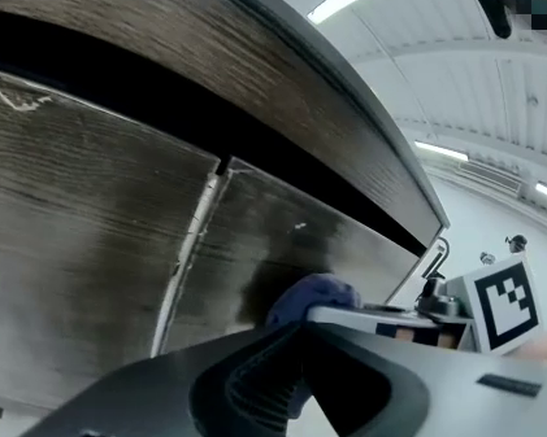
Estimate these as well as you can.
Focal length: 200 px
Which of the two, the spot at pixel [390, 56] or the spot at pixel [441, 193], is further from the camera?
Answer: the spot at pixel [441, 193]
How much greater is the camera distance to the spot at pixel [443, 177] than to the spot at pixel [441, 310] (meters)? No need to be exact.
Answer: approximately 3.3 metres
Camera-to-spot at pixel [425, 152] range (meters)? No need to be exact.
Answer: approximately 3.7 metres
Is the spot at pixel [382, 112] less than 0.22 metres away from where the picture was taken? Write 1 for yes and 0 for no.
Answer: 1
